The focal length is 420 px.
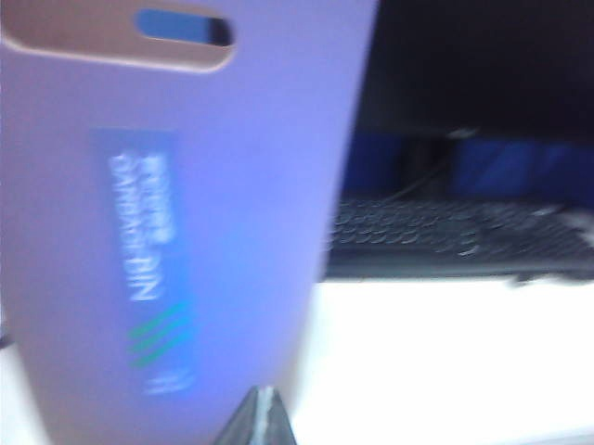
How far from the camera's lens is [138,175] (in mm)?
133

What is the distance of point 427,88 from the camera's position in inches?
19.12

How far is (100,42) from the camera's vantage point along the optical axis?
27.0cm

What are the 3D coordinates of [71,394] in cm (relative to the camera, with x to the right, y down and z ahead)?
(-10.3, 7.5, 18.6)

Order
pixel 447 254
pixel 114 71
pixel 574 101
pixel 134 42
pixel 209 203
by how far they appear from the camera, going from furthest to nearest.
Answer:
pixel 574 101 → pixel 447 254 → pixel 134 42 → pixel 209 203 → pixel 114 71

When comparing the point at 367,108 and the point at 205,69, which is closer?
the point at 205,69

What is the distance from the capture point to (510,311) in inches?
15.61

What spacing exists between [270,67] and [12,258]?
0.117 meters

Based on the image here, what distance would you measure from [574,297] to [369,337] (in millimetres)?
241

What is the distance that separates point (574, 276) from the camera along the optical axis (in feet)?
1.542

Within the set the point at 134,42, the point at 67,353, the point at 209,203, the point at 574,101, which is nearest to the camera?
the point at 209,203

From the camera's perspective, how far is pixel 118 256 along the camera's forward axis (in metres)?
0.148

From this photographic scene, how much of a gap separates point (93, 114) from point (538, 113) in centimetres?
55.1

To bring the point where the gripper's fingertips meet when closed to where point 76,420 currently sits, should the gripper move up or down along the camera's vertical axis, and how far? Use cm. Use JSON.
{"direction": "down", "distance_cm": 5.3}

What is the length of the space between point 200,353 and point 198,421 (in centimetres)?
4.3

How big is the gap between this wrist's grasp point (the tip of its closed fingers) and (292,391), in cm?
17.2

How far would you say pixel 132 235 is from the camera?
144mm

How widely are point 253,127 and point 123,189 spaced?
0.046 meters

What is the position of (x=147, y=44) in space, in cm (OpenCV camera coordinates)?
(-10.6, -12.1, 28.5)

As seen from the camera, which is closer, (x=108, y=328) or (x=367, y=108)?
(x=108, y=328)

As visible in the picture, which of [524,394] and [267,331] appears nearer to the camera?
[267,331]

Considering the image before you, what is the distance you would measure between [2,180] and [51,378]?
0.095 metres

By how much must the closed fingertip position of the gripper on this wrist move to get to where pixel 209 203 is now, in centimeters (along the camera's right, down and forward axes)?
(-2.3, -4.5, 4.6)

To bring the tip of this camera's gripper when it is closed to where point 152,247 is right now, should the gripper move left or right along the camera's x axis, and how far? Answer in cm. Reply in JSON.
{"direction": "left", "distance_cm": 4.4}

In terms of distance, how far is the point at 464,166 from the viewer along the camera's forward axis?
0.691m

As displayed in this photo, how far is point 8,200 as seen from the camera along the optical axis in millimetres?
142

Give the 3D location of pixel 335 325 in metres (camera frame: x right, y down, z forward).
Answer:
(0.025, 0.085, 0.349)
